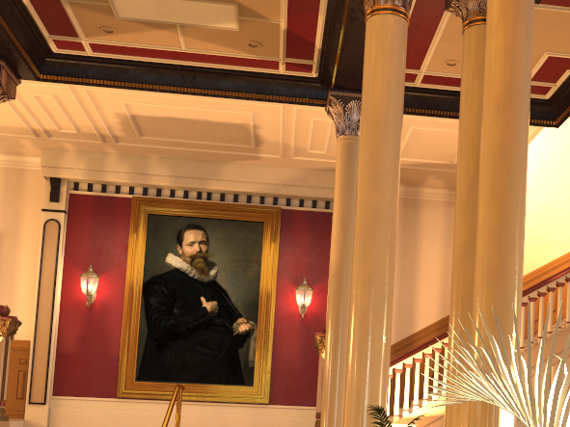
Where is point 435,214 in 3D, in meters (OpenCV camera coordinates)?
(2.74, 0.00, 15.39)

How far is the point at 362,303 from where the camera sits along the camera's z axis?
6.61m

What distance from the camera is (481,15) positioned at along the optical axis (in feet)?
23.5

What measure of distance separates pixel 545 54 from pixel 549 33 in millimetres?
489

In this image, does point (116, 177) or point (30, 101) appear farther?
point (116, 177)

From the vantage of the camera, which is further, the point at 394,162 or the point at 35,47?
the point at 35,47

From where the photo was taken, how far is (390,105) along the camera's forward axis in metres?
6.97

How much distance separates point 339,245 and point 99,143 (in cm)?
579

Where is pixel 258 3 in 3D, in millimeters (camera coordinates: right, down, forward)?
(-267, -2088, 9112)

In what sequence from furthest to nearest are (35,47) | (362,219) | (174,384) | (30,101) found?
(174,384), (30,101), (35,47), (362,219)

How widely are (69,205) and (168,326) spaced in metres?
2.65

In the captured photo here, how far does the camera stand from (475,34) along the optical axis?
7166mm

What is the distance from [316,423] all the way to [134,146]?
6020mm

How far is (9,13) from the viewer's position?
9582mm

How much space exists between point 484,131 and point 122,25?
5.10 meters

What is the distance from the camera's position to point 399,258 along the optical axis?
1518 centimetres

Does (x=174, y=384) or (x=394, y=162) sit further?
(x=174, y=384)

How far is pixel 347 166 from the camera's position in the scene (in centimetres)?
1018

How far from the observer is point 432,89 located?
10731 mm

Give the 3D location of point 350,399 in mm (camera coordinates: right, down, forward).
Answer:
(519, 1450, 6460)

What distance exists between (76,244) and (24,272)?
1029 millimetres

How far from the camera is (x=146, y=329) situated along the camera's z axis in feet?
47.8

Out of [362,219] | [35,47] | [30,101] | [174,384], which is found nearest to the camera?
[362,219]
